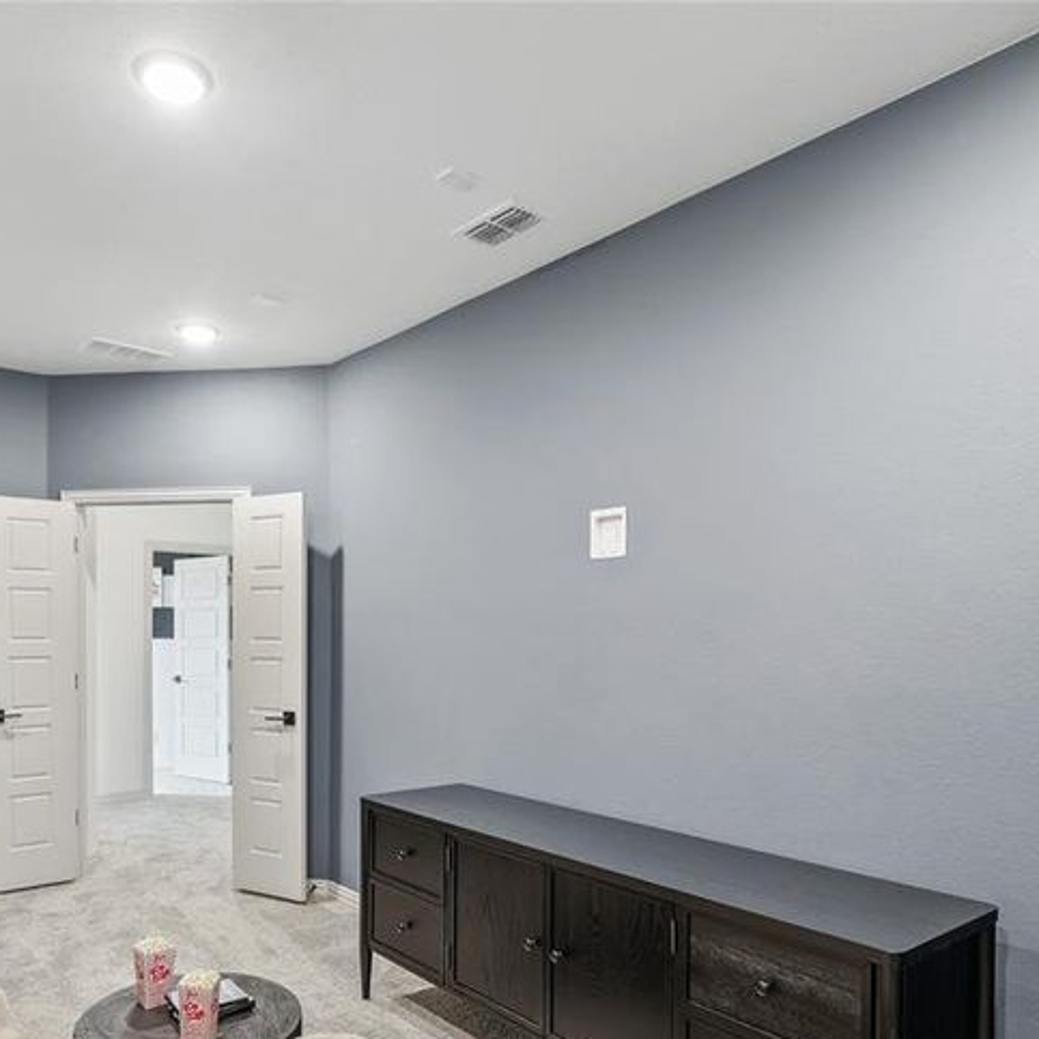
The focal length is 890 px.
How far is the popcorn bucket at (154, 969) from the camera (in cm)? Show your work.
Opposite edges: (153, 937), (153, 1009)
True span: about 18.5 cm
Apparent span = 1009 - 937 = 72 px
Depth = focal length * true span / apparent span = 890 * 18.5 / 72 = 228.7 cm
